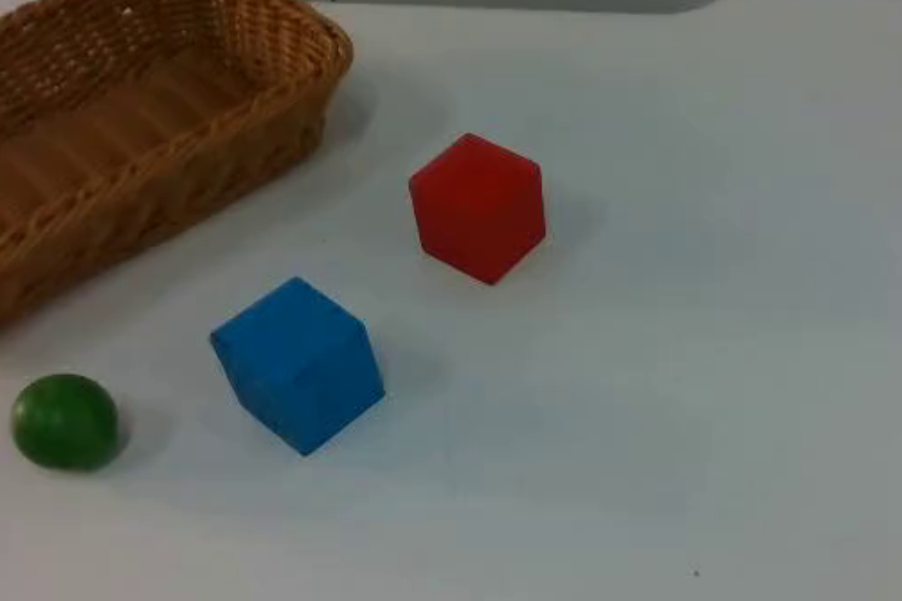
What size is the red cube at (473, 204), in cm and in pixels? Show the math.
True span ≈ 7.4 cm
Edge pixels: (415, 175), (542, 238)
Span in the image = √((542 - 415)² + (238 - 175)²) = 142 px
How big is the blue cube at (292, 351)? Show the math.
True span ≈ 6.8 cm
Edge pixels: (257, 300), (345, 426)
Span in the image = √((345 - 257)² + (426 - 300)²) = 154 px
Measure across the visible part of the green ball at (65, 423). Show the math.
True span ≈ 4.1 cm
Edge pixels: (65, 375), (65, 468)
Span in the image = 468 - 375 = 93 px
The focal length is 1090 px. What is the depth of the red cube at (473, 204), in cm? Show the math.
Depth = focal length · true span / span in the image = 1090 · 7.4 / 142 = 56.8 cm
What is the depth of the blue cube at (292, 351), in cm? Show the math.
Depth = focal length · true span / span in the image = 1090 · 6.8 / 154 = 48.1 cm
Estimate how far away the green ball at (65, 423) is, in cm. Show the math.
Depth = focal length · true span / span in the image = 1090 · 4.1 / 93 = 48.1 cm
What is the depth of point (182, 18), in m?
0.697
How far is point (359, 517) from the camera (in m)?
0.474
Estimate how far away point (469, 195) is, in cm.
53.9
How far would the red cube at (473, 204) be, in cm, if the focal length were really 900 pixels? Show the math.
Depth = focal length · true span / span in the image = 900 · 7.4 / 142 = 46.9 cm
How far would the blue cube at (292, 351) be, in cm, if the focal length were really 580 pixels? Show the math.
Depth = focal length · true span / span in the image = 580 · 6.8 / 154 = 25.6 cm
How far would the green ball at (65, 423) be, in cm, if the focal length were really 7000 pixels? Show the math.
Depth = focal length · true span / span in the image = 7000 · 4.1 / 93 = 308.6 cm
